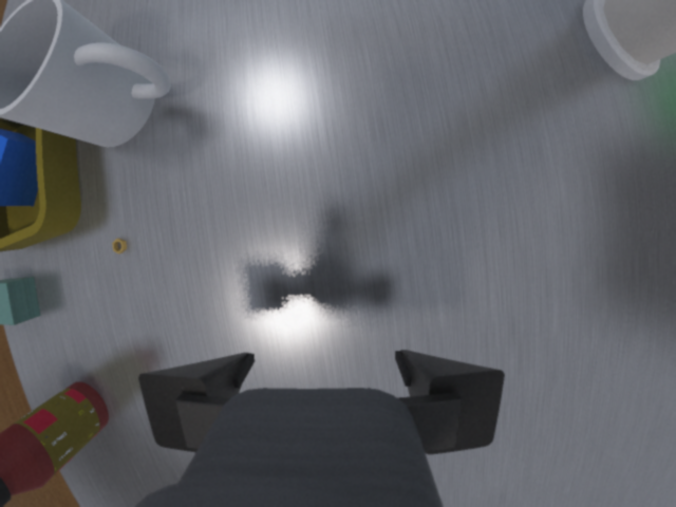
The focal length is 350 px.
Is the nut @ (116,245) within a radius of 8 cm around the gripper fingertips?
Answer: no
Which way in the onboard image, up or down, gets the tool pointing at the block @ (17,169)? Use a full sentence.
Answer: Pointing the TCP at the block @ (17,169) means moving it in the image up.
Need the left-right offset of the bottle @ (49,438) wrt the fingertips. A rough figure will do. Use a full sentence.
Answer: Seen from the wrist camera, the bottle @ (49,438) is offset from the fingertips by 19 cm to the left.
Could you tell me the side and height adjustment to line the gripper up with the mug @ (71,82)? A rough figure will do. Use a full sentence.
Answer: Lining up the fingers on the mug @ (71,82) means moving them 13 cm to the left and 14 cm up.
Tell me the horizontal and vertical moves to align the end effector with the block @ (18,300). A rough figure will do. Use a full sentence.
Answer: Relative to where the gripper currently aims, the block @ (18,300) lies 25 cm to the left and 1 cm up.
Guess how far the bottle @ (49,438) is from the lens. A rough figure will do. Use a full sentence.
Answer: The bottle @ (49,438) appears at a camera distance of 16 cm.
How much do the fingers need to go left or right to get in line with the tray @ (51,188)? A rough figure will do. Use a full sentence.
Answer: Measured left/right from the fingertips, the tray @ (51,188) sits 19 cm to the left.
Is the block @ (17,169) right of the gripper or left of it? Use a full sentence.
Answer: To grasp the block @ (17,169), the jaws have to slide left.
